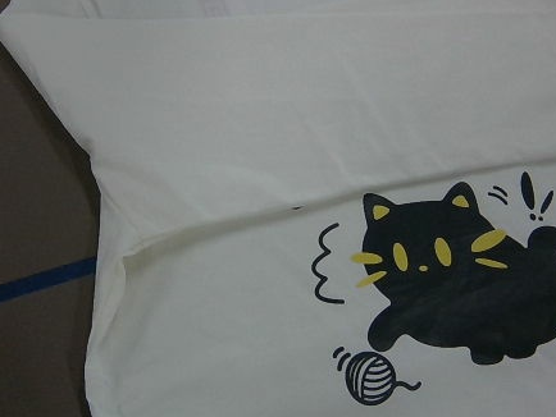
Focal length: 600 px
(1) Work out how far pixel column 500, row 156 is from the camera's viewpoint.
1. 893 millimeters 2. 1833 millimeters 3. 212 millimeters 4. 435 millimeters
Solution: 4. 435 millimeters
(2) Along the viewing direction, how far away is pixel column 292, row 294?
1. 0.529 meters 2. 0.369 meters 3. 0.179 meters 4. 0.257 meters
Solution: 2. 0.369 meters
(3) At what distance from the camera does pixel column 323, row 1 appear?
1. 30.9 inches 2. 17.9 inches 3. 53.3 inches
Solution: 2. 17.9 inches
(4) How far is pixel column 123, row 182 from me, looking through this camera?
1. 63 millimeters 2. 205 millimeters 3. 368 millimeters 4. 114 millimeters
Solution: 3. 368 millimeters
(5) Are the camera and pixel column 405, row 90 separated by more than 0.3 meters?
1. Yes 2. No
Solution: 1. Yes
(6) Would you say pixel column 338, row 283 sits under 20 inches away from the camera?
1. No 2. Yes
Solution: 2. Yes
